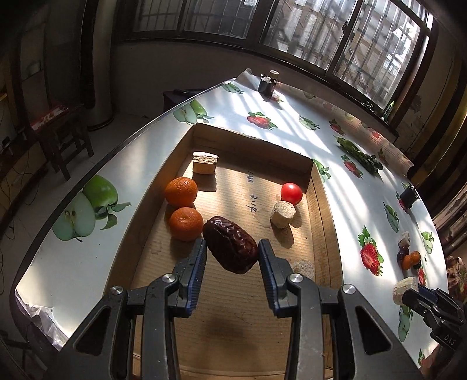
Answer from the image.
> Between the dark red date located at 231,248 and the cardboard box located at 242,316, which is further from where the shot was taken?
The cardboard box.
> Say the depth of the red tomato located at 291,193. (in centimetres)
22.4cm.
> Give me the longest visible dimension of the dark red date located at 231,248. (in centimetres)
4.4cm.
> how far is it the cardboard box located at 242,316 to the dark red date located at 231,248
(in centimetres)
8.3cm.
